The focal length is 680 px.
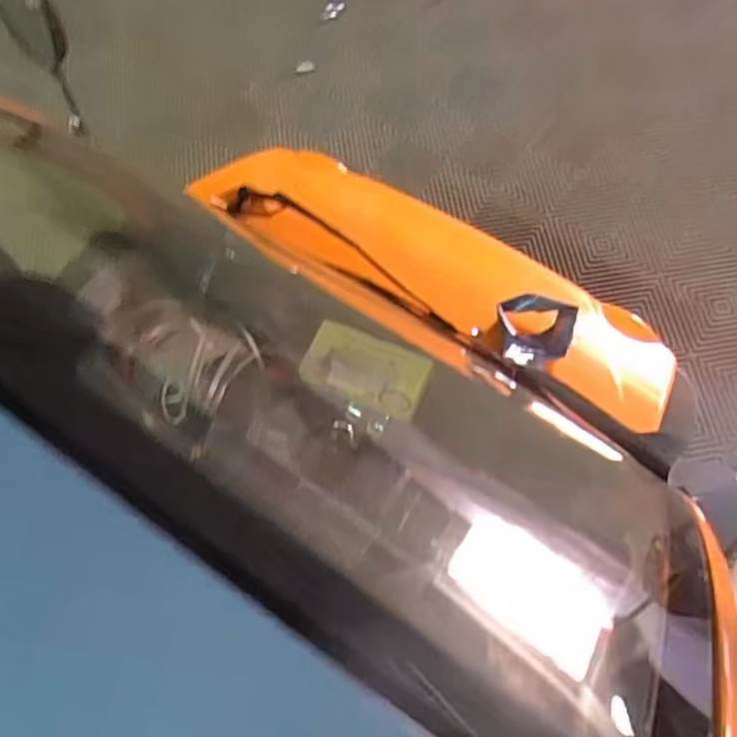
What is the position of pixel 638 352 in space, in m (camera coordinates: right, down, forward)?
(0.522, -0.032, 1.307)

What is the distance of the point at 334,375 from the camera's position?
1.140 metres

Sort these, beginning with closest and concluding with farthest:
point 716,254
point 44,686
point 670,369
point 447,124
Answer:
point 44,686
point 670,369
point 716,254
point 447,124

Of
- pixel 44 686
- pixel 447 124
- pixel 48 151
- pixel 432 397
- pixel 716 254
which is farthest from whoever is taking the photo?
pixel 447 124

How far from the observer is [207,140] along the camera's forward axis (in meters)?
2.338

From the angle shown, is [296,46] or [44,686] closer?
[44,686]

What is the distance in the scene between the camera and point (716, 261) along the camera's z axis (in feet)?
7.655

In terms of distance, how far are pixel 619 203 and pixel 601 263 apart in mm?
257

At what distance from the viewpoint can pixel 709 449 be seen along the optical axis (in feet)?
6.394

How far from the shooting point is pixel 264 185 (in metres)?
1.304

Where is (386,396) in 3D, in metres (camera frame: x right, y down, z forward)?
(0.031, 0.048, 1.139)

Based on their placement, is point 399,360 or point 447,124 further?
point 447,124

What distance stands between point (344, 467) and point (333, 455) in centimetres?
2.8

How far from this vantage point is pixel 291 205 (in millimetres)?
1239

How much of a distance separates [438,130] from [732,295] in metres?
1.195

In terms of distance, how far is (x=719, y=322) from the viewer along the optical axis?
2.248 metres

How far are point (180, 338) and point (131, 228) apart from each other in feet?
0.664

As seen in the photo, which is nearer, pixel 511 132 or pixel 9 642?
pixel 9 642

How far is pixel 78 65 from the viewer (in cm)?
198.3

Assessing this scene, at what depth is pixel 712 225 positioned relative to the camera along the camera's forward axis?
2.365 metres

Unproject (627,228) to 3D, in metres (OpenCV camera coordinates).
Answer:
(0.916, -0.496, 2.392)

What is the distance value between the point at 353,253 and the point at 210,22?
176.7 centimetres

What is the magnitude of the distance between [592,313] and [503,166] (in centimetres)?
149.3
